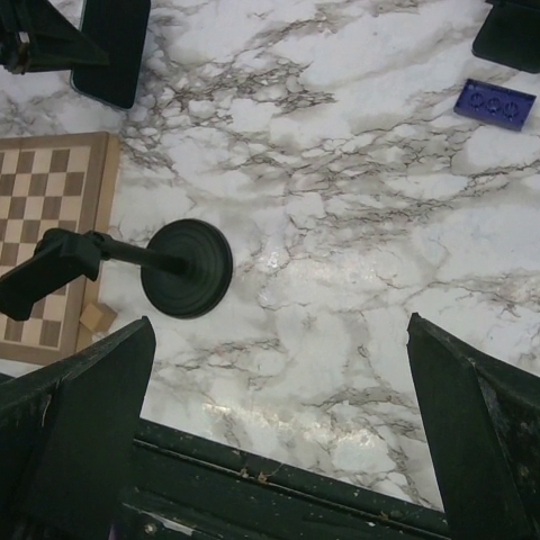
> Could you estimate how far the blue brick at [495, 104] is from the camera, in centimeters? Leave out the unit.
41
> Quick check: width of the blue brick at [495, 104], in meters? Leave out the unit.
0.04
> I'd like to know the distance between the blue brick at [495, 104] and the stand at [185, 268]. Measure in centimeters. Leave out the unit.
35
